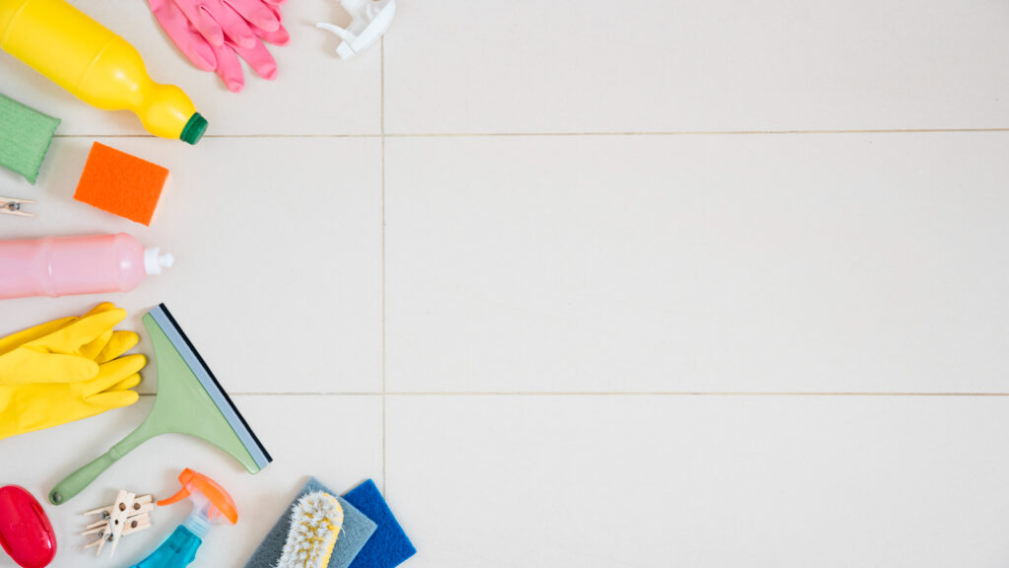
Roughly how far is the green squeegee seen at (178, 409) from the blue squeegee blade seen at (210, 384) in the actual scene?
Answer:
4.6 centimeters
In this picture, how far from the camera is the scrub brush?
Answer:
94.3 centimeters
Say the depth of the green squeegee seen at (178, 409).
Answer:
96.5 centimeters
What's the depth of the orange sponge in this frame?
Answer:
95.6 centimeters
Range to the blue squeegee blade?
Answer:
96.6 centimeters
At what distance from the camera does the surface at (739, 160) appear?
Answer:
100.7 centimeters
